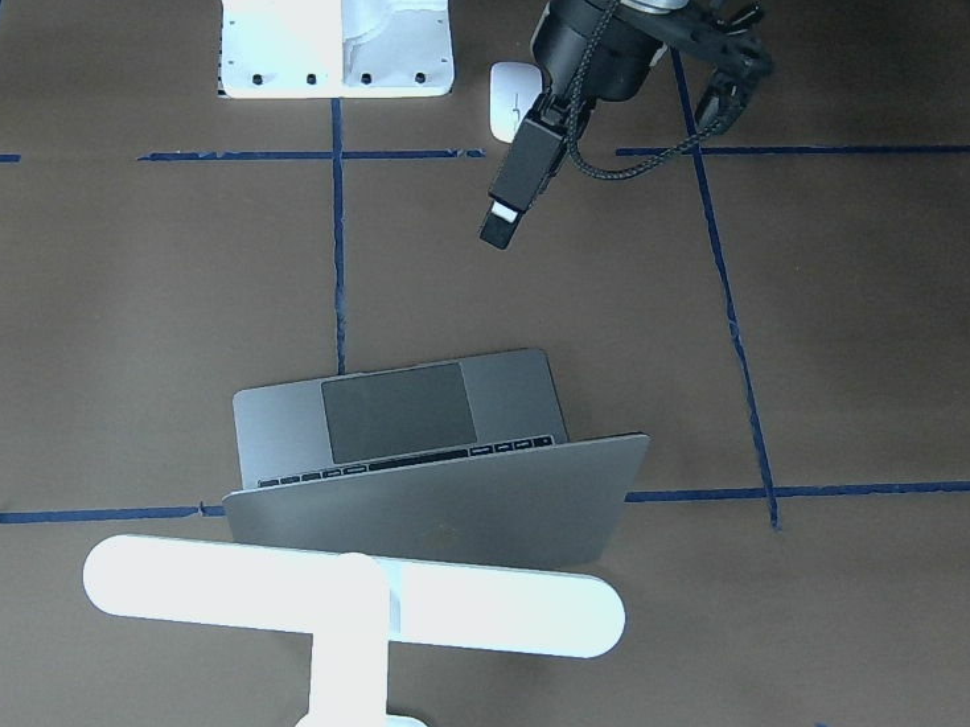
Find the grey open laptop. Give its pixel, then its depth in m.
(479, 467), 0.641 m
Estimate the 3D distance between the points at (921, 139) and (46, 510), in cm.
101.7
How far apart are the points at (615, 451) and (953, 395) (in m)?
0.477
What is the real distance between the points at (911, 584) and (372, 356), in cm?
54.0
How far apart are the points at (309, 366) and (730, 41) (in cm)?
48.6
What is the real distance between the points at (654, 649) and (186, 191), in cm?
65.2
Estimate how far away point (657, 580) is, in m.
0.816
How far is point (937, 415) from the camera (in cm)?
89.8
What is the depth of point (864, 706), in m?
0.781
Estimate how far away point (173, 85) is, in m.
1.023
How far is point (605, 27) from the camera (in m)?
0.518
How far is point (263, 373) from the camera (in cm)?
88.6
